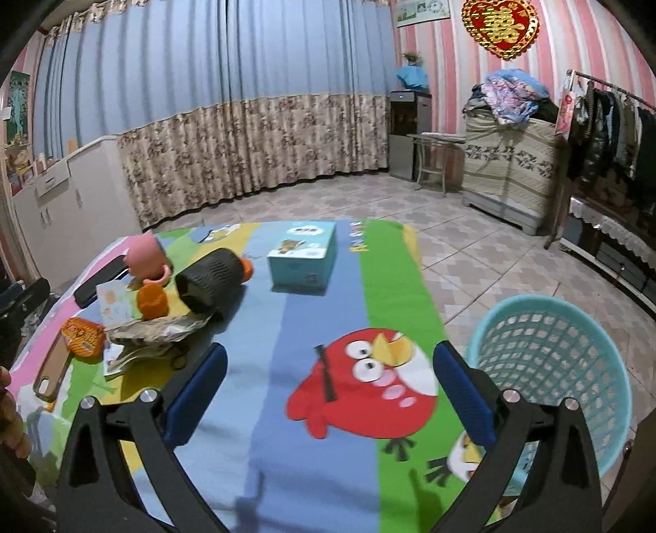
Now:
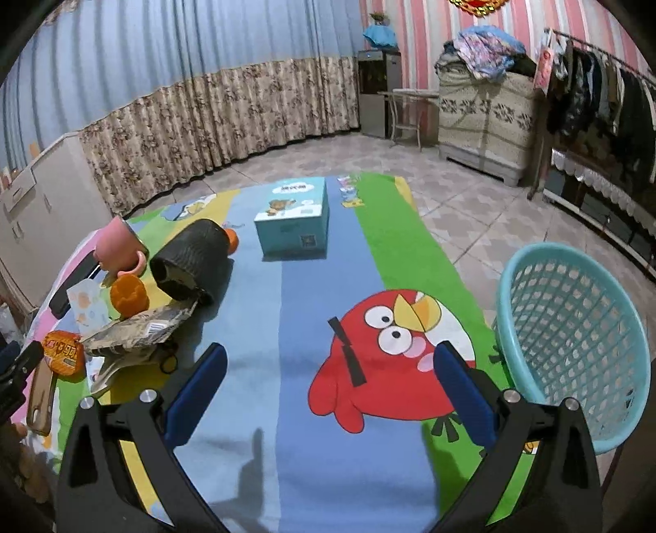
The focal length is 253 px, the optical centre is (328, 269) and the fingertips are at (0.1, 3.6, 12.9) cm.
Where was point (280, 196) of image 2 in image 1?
[293, 237]
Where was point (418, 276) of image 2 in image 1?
[401, 319]
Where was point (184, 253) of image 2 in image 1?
[205, 275]
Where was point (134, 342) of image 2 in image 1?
[154, 338]
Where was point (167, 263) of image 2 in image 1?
[189, 280]
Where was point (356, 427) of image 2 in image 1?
[321, 434]
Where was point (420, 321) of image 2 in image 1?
[393, 357]
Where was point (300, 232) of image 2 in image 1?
[305, 271]
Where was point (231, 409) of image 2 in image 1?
[221, 403]
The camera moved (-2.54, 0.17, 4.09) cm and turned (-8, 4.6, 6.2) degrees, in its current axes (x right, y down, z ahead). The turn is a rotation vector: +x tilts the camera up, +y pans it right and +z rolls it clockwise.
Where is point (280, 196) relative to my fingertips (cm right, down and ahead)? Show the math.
Match in image 1: (293, 237)
Lens distortion: too large to triangulate
Depth ≈ 28.7 cm
Right of the camera ≈ -5.7 cm
Down from the camera ≈ -8.6 cm
Offset = (right, down, depth) - fingertips = (-5.7, -8.6, 28.7) - (0.1, 3.6, 12.9) = (-5.8, -12.2, 15.8) cm
Is that point where the fingertips would close? no
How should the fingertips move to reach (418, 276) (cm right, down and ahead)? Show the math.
Match in image 1: (401, 319)
Lens distortion: small
With the camera's turn undone = (401, 319) rotated by (8, -4.6, -6.2) degrees = (381, 276)
Parallax in x = 381 - 418 = -37 px
Pixels from centre = 381 - 328 = 53 px
Depth = (focal length × move right - pixels from centre × move ahead) / parallax = (253 × (-2.54) - 53 × 4.09) / (-37) = (-642.62 - 216.77) / (-37) = -859.39 / (-37) = 23.2 cm
Right of the camera ≈ 8.6 cm
Down from the camera ≈ 0.7 cm
Offset = (right, down, depth) - fingertips = (8.6, 0.7, 23.2) - (0.1, 3.6, 12.9) = (8.5, -2.9, 10.3) cm
Is that point where the fingertips would close? no
